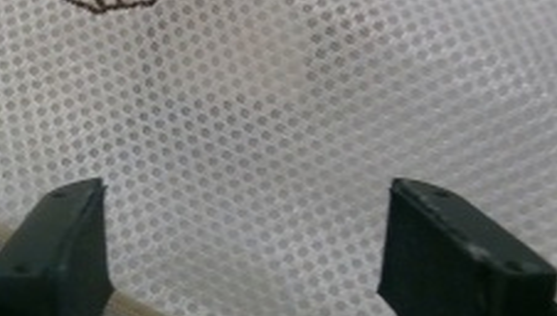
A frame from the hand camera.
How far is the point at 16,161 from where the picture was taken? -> 16.0 cm or so.
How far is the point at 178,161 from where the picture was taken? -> 16.0 cm or so.
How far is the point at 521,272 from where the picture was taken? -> 7.2 cm or so.
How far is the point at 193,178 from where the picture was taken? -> 15.7 cm or so.
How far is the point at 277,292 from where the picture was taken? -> 12.9 cm or so.
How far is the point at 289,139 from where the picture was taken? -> 15.8 cm or so.
